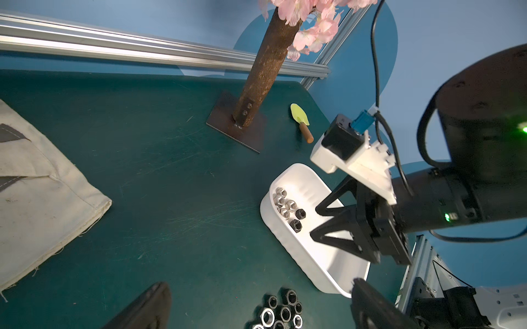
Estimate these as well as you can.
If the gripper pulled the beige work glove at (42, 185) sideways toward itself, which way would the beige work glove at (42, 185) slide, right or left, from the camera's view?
right

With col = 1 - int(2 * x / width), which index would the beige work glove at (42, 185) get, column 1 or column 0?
column 1

